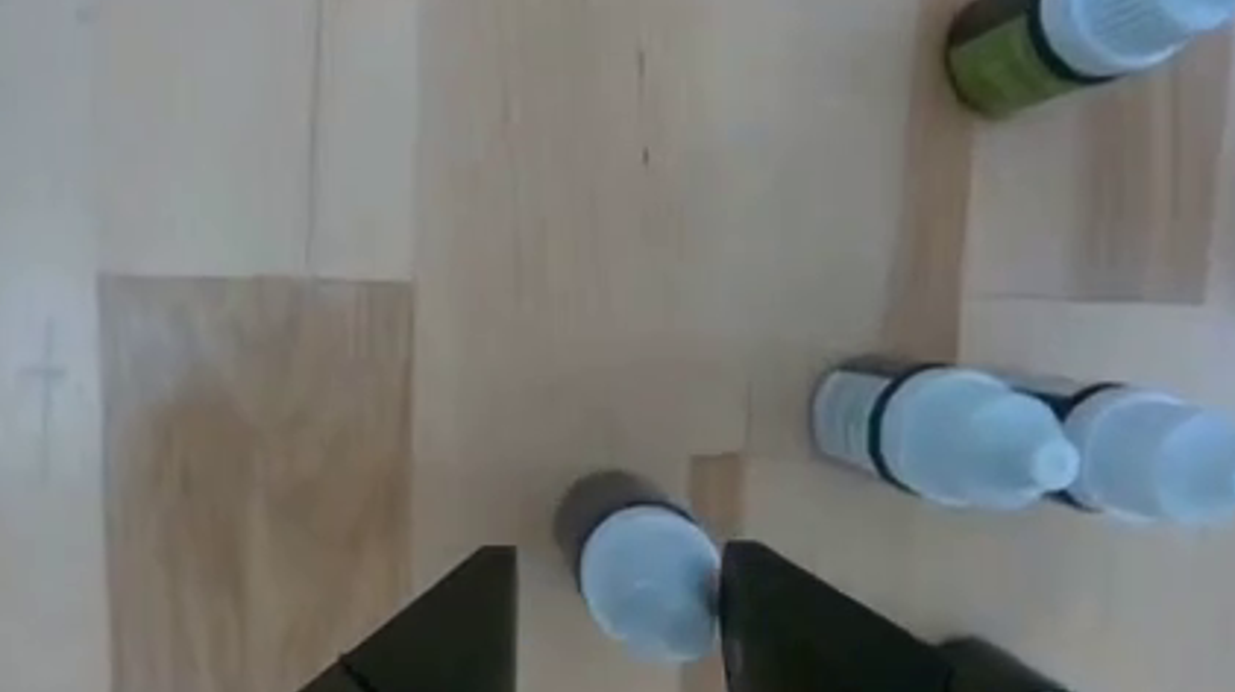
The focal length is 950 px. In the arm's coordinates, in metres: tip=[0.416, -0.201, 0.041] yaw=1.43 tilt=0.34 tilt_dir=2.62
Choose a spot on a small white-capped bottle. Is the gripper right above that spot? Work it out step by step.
Small white-capped bottle: pixel (1174, 470)
Going straight down, the gripper lands at: (623, 586)
Offset right in the image ≈ 0.069 m
Offset up in the image ≈ 0.013 m
Image right, in the arm's axes = (cos(yaw), sin(yaw)) = (cos(1.43), sin(1.43)) = (0.140, 0.990)
Image up, in the arm's axes = (-sin(yaw), cos(yaw)) = (-0.990, 0.140)
Move = offset right × image right + offset up × image up = 0.069 × (0.140, 0.990) + 0.013 × (-0.990, 0.140) = (-0.003, 0.070) m
Target = tip + move = (0.416, -0.201) + (-0.003, 0.070) = (0.413, -0.131) m
Distance to move = √((-0.003)² + 0.070²) = 0.070 m
Lined up (within 0.02 m)? 0.070 ≥ 0.02, so no
